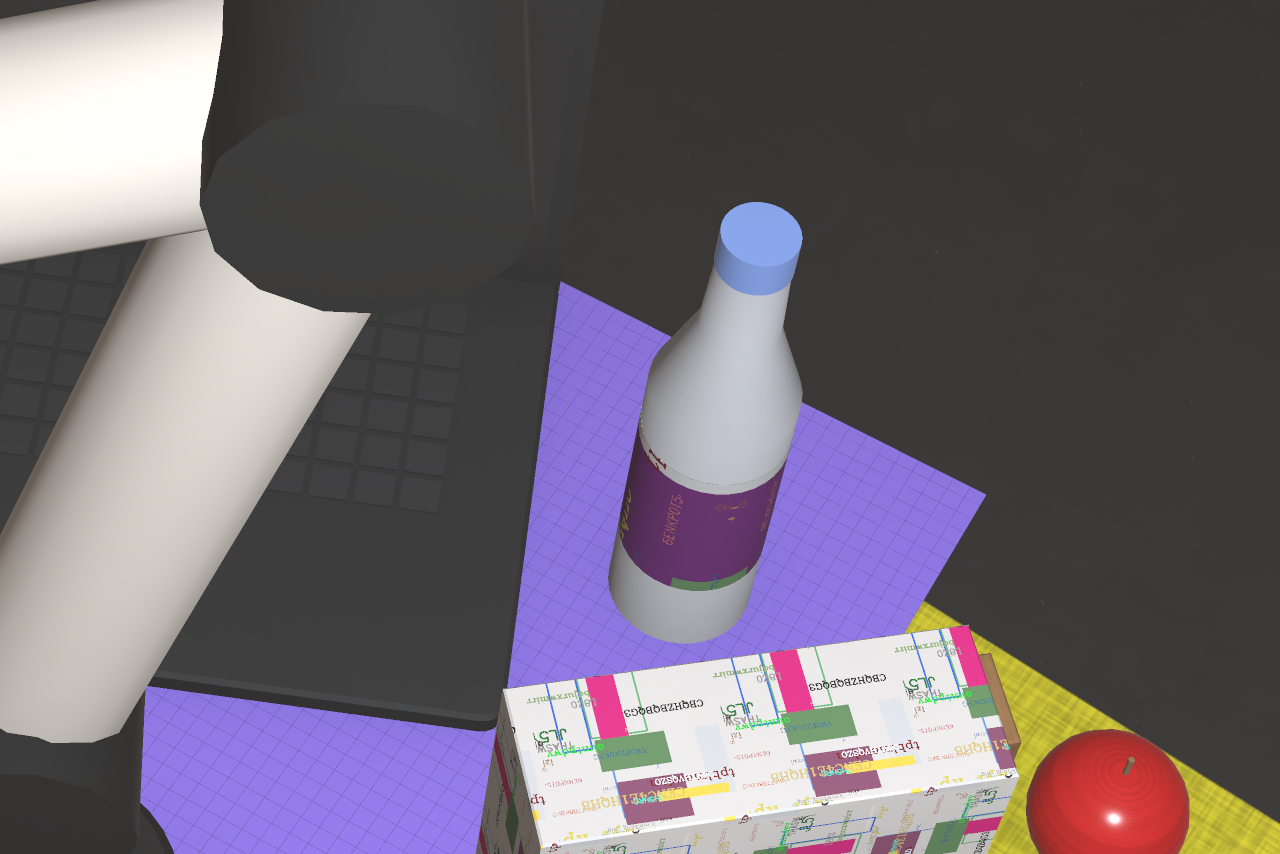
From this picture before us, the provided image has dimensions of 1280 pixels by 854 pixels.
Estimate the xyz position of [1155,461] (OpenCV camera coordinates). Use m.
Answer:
(0.354, 0.024, 2.238)

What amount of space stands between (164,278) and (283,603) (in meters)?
0.438

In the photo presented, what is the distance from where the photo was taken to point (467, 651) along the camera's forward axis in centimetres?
131.8

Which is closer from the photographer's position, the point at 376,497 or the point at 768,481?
the point at 768,481

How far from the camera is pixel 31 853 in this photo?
1092mm

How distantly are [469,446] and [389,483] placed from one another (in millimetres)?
40

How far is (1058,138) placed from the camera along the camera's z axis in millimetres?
2403

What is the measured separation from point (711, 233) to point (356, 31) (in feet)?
4.946

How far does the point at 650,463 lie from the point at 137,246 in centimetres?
28.5

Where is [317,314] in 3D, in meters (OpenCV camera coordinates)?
(-0.088, -0.031, 0.886)

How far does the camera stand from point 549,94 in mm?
1353

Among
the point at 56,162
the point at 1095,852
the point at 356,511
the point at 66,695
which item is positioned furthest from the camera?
the point at 356,511

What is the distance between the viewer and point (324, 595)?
4.350 ft

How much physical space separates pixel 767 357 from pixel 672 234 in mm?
1094

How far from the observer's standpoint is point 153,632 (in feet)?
3.332

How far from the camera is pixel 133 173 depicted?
0.843m

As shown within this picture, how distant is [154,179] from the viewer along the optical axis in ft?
2.767

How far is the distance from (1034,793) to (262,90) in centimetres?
58.3

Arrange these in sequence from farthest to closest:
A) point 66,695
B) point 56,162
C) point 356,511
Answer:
point 356,511, point 66,695, point 56,162

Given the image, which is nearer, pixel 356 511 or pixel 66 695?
pixel 66 695

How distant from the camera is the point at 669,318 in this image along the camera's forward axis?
2.261 metres

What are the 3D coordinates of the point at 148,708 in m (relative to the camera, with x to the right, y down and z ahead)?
(-0.196, 0.112, 1.299)
